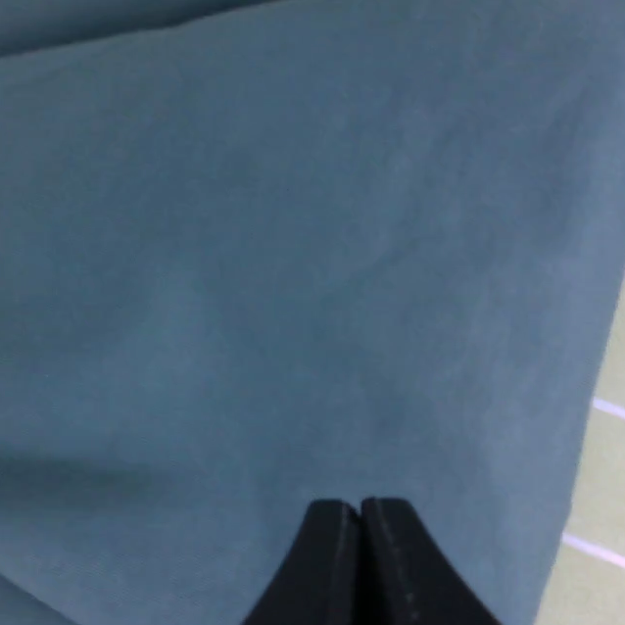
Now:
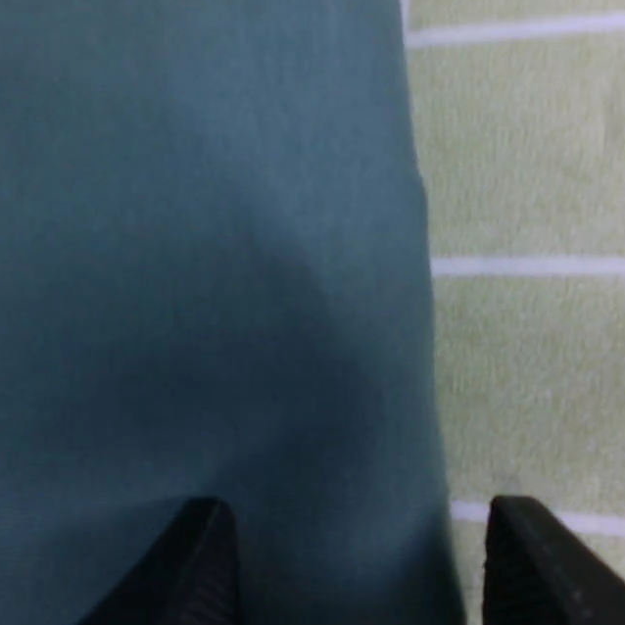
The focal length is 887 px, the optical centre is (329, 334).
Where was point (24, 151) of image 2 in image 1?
[342, 380]
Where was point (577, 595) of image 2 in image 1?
on the gripper
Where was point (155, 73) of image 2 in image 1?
[435, 370]
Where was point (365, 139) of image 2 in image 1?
[532, 447]
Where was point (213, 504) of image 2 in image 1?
on the gripper
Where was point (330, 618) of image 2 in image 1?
out of view
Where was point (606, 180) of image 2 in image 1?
out of view
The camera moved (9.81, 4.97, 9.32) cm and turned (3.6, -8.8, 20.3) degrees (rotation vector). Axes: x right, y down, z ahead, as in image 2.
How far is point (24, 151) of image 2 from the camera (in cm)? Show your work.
Match in image 1: (342, 380)
Lens distortion: small
Corrected for the turn = (342, 380) rotated by (-3.6, 8.8, -20.3) degrees = (503, 404)
Shift in x = 503 − 24 = 479 px
Pixels from centre = 503 − 329 = 174 px
Depth = (focal length × move right − pixels from centre × move ahead) ÷ shift = (887 × 9.81 − 174 × 9.32) ÷ 479 = (8701.47 − 1621.68) ÷ 479 = 7079.79 ÷ 479 = 14.8 cm
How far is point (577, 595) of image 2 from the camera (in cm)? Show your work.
Match in image 1: it moves with the camera, so can't triangulate
Depth ≈ 8.8 cm
